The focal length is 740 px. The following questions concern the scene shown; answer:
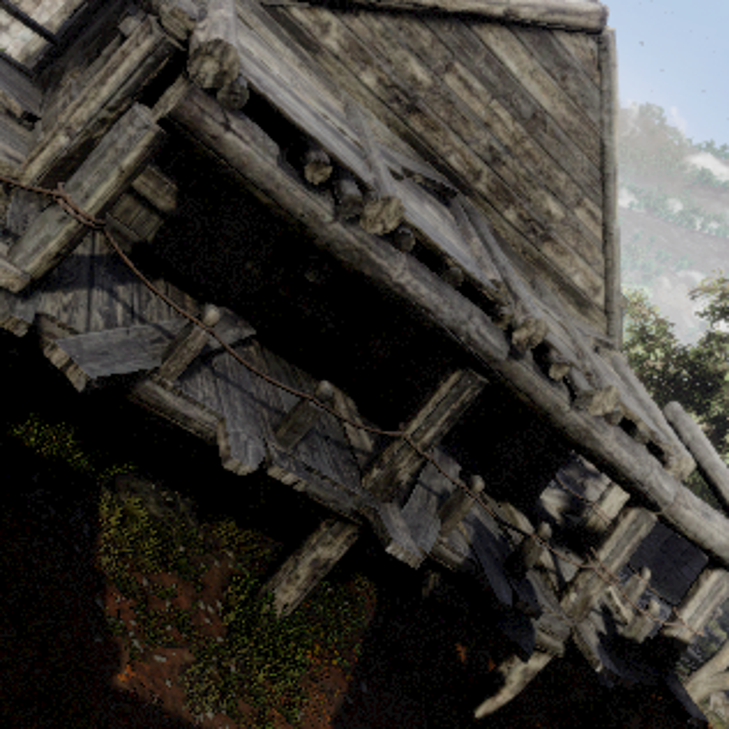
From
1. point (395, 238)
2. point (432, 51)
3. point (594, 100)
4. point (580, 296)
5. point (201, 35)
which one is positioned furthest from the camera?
point (580, 296)

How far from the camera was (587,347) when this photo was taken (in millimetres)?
9995

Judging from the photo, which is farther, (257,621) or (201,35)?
(257,621)

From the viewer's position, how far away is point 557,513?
15557mm

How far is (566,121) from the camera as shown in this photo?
9.97 m

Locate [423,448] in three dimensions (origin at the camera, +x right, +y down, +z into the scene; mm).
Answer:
(609, 825, 8518)

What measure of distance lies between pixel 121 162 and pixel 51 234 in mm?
829

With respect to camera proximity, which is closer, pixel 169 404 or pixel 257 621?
pixel 169 404

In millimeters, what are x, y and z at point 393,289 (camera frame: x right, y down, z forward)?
(273, -806, 7453)

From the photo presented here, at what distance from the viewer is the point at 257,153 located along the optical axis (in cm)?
626

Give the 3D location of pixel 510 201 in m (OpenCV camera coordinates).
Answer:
(2.05, -2.37, 10.41)

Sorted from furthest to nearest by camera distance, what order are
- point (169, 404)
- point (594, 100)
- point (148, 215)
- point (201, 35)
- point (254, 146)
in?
point (594, 100) → point (148, 215) → point (169, 404) → point (254, 146) → point (201, 35)

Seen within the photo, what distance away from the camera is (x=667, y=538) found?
31.1 metres

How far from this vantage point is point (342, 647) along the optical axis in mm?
10185

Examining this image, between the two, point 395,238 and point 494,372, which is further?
point 494,372

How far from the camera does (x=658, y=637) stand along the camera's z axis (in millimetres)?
12811

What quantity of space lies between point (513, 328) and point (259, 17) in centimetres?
443

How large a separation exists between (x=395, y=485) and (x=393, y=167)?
3508 millimetres

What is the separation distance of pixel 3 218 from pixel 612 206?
8.31m

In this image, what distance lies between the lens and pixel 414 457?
8.53m

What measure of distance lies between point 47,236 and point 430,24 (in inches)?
215

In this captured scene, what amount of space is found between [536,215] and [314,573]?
18.6 feet

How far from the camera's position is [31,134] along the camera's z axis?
877cm
